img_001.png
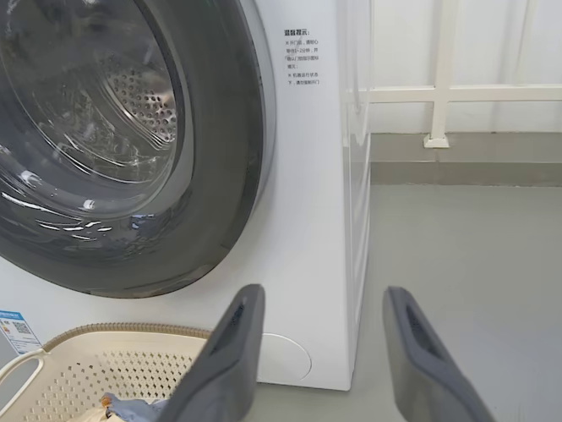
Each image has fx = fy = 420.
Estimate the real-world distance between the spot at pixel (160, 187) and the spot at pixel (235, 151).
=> 13.0 cm.
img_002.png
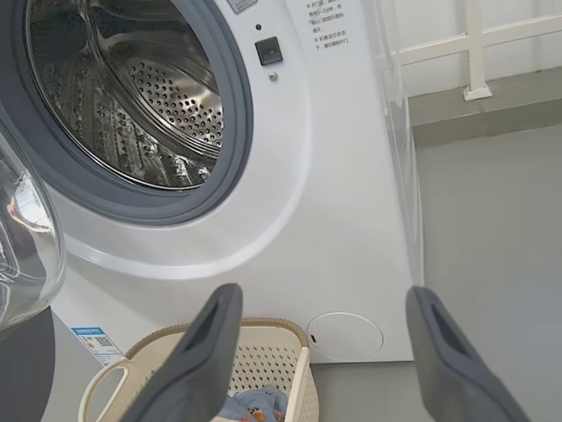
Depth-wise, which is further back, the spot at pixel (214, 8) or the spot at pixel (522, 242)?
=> The spot at pixel (522, 242).
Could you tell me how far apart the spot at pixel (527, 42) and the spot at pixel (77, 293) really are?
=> 119.3 cm.
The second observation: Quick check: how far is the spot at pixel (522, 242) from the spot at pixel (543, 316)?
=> 17.7 cm.
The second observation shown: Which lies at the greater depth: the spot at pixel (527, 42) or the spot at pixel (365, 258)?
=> The spot at pixel (527, 42).
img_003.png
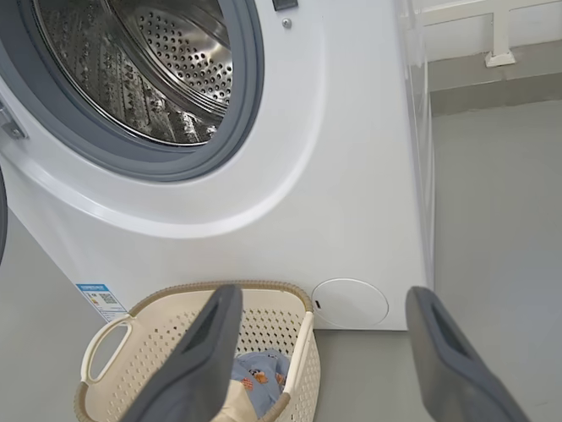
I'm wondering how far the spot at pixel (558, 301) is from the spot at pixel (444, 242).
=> 19.8 cm.
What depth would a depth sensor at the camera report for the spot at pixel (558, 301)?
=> 52.6 cm.
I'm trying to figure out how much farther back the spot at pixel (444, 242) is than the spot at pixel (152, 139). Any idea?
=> 14.1 cm.
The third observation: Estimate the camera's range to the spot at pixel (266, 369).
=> 53.2 cm.
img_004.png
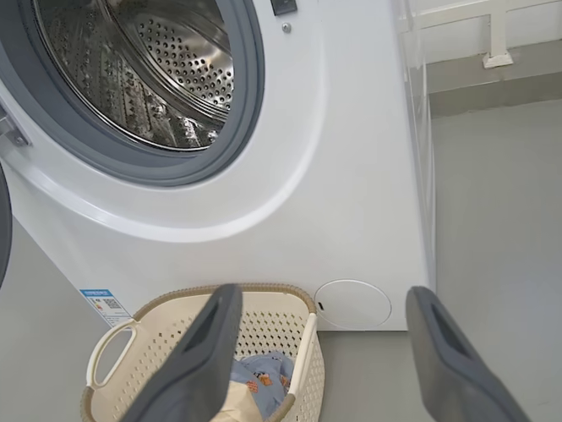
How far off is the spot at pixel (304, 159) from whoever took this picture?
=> 44.2 cm.
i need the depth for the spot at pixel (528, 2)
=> 96.2 cm.
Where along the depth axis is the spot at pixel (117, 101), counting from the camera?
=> 56.4 cm.
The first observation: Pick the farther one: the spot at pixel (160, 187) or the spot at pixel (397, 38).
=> The spot at pixel (397, 38).
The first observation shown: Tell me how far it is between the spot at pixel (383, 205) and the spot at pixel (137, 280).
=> 71.9 cm.
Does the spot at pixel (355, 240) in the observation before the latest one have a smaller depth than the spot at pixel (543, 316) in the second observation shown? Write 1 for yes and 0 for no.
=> 1
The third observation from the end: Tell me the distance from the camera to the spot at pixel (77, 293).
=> 64.0 cm.
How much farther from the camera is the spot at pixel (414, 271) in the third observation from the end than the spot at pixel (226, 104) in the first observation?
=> 11.8 cm.
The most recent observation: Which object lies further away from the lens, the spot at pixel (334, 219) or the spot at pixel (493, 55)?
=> The spot at pixel (493, 55).
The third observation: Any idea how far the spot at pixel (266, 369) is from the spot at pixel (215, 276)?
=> 14.4 cm.
